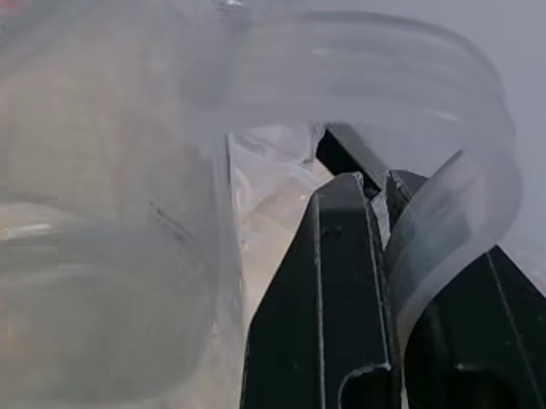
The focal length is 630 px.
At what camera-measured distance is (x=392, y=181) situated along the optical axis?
0.08 m

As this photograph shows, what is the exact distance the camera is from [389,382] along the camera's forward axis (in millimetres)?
62

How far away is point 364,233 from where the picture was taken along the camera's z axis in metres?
0.07

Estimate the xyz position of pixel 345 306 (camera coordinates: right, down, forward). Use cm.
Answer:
(0.8, 1.1, 6.6)

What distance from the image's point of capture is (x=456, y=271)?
0.07m

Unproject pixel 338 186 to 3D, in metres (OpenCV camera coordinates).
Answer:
(0.009, -0.002, 0.084)

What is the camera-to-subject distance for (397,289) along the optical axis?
0.07m

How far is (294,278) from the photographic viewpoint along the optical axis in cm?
7.1

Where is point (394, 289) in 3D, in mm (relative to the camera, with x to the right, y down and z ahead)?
(14, 10, 71)

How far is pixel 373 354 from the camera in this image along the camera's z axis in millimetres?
62

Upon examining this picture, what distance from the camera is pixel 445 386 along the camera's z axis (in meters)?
0.06

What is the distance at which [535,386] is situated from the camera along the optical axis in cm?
6.0
